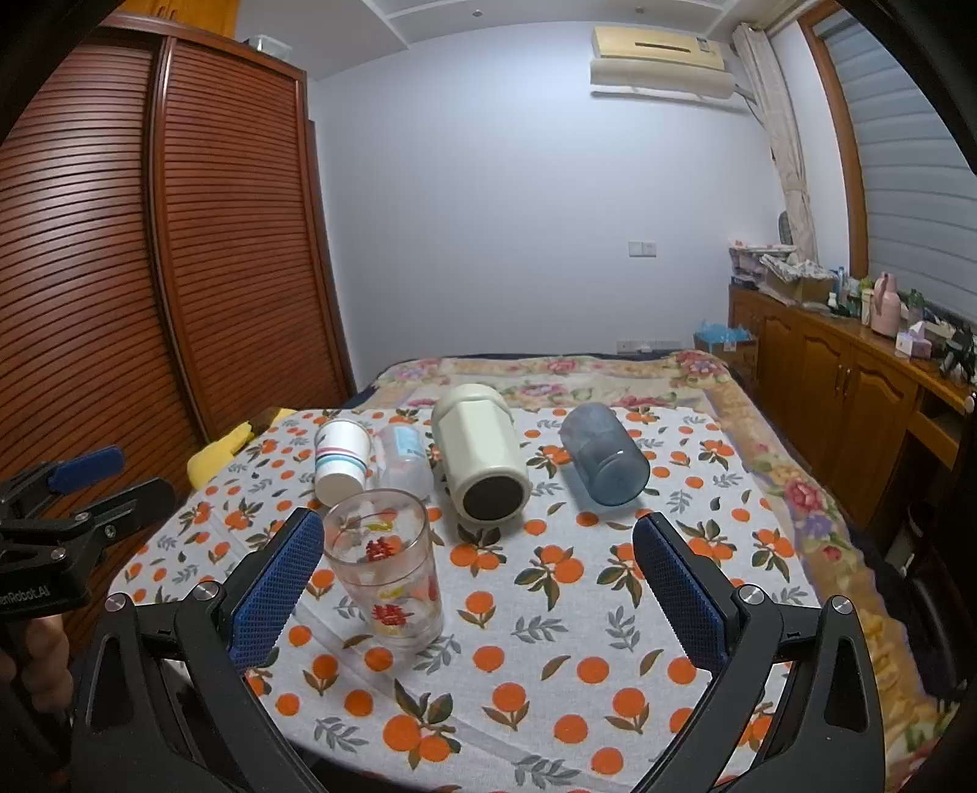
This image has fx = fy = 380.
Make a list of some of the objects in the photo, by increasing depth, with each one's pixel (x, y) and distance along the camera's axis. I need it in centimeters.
- clear drinking glass: [372, 605], 18.9 cm
- gray plastic bottle: [609, 463], 31.3 cm
- cream thermos: [474, 433], 34.1 cm
- clear plastic bottle: [406, 466], 35.4 cm
- white paper cup: [343, 446], 37.9 cm
- yellow cloth: [204, 465], 58.8 cm
- wooden cabinet: [246, 296], 94.3 cm
- wooden cabinet: [777, 356], 140.1 cm

